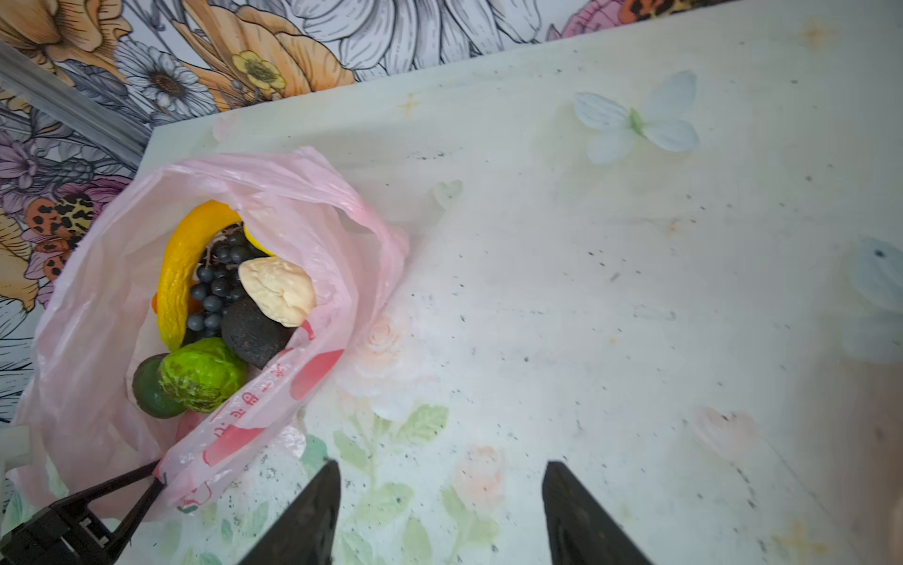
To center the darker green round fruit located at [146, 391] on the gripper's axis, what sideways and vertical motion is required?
12.1 inches to the left, then 5.4 inches down
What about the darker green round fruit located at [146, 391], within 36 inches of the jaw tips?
yes
